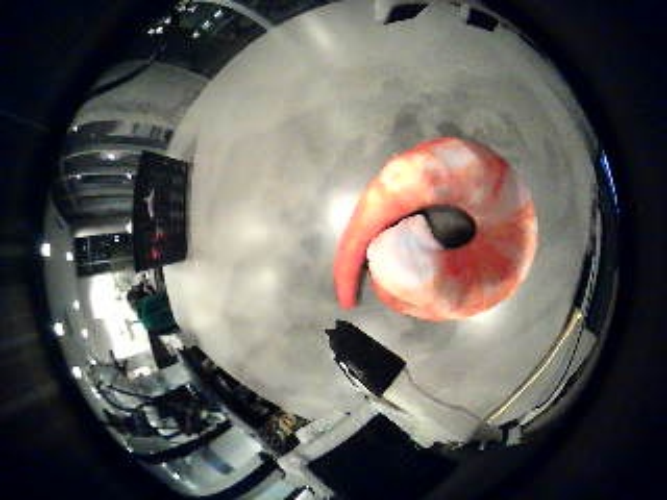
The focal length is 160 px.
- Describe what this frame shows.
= A fisheye wrist-camera view of a curled shrimp-like object on a pale grey surface, with a dark gripper tip near it and a cluttered, lit room around the edge.
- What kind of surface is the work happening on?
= a pale grey, slightly shiny surface
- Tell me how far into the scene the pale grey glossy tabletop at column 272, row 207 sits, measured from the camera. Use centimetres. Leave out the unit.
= 16.2
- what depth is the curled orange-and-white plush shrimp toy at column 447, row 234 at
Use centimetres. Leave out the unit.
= 9.6
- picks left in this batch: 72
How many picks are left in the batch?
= 72 picks
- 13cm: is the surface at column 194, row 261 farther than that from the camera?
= yes
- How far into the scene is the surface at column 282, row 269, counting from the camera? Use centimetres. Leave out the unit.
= 16.1
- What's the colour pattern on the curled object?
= mottled orange-red and white
